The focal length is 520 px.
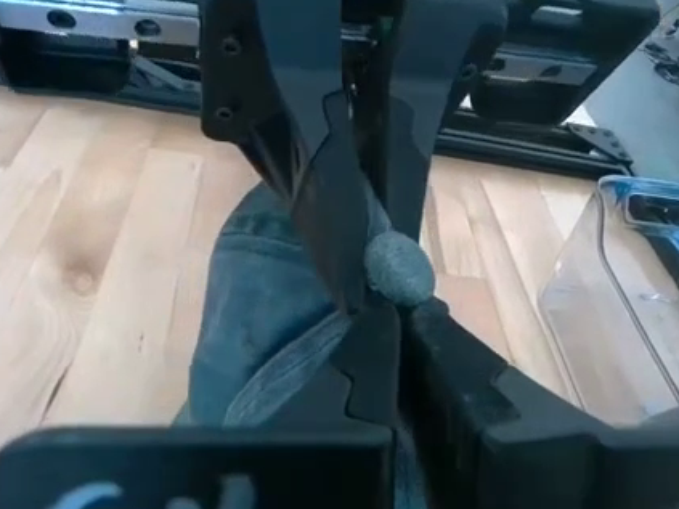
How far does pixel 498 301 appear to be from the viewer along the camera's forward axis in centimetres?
40.6

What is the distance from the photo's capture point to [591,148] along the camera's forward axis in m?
0.575

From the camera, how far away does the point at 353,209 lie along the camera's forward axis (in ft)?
0.389

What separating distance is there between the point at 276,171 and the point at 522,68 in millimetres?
88

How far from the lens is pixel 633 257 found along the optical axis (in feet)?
1.582

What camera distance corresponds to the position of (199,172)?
0.432 meters

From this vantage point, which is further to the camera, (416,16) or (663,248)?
(663,248)

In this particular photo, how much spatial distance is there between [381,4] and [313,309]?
0.293 ft

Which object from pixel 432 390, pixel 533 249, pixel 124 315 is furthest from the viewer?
pixel 533 249

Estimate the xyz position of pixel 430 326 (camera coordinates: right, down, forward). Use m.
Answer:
(0.015, 0.012, 0.089)

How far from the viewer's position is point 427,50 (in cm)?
13.2

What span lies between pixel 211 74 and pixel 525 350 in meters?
0.317

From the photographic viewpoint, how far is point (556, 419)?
61 millimetres

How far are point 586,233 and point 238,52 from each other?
30.9 cm

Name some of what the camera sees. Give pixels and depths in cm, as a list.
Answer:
- crown fabric (294, 302): 13.2 cm
- button (400, 265): 10.9 cm

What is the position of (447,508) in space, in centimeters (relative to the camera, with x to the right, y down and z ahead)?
(1.5, 3.6, 7.4)

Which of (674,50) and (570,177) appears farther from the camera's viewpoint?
(674,50)

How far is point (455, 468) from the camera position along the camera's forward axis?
0.068 metres
